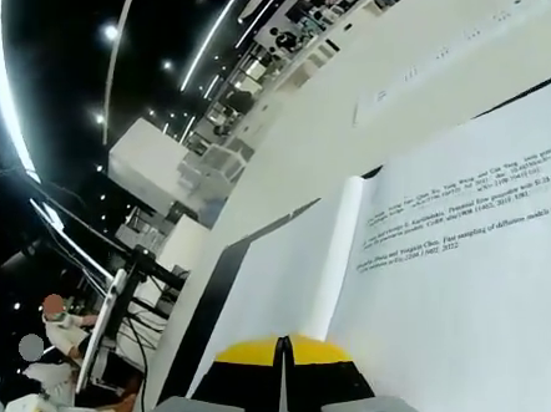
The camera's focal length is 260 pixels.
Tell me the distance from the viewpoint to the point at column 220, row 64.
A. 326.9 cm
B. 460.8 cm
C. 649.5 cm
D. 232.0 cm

B

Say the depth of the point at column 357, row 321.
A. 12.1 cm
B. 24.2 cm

A

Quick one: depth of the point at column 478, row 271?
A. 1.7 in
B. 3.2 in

B

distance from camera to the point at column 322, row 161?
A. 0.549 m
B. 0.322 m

B

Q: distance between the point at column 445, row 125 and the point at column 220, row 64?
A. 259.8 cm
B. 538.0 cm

B

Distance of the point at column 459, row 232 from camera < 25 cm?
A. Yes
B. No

A

